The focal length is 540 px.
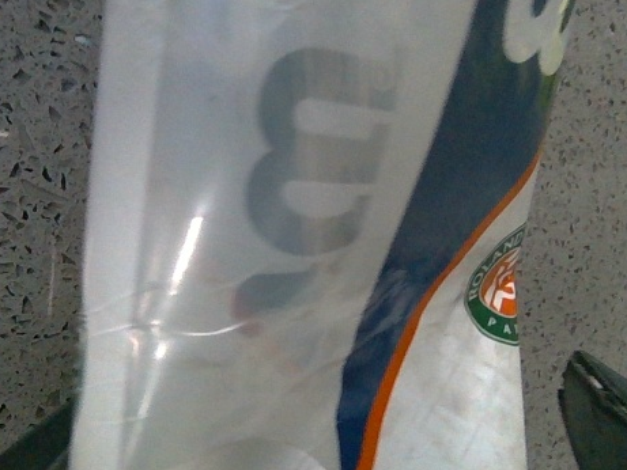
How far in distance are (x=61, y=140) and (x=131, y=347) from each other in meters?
0.052

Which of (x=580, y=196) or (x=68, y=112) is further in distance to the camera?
(x=580, y=196)

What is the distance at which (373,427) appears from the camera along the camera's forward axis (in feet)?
0.275

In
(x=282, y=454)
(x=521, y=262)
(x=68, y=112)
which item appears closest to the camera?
(x=282, y=454)

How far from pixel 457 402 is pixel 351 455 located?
0.071 ft

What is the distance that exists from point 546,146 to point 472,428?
10.8 centimetres

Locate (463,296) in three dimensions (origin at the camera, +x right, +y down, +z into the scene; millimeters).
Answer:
(26, 11, 96)

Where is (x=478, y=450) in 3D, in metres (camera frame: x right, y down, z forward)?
(0.027, 0.036, 0.089)

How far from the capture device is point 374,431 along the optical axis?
0.275ft

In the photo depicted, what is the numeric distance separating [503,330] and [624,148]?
0.405 ft

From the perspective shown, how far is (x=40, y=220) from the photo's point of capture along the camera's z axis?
4.02 inches

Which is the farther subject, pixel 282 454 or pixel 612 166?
pixel 612 166

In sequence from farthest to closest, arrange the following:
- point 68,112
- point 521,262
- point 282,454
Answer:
1. point 521,262
2. point 68,112
3. point 282,454

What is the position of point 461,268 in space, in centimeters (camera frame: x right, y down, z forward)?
(2.6, 0.6, 9.6)

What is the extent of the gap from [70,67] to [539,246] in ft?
0.458

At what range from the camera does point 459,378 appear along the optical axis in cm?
9.2

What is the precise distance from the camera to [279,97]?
0.257ft

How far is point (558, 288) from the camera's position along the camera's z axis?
0.578 feet

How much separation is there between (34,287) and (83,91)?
0.127 ft

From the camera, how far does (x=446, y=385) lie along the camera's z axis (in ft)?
0.299

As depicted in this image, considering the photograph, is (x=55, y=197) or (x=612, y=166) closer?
(x=55, y=197)

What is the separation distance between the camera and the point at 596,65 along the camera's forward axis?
0.577 feet

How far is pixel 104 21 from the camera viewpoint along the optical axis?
0.104 metres
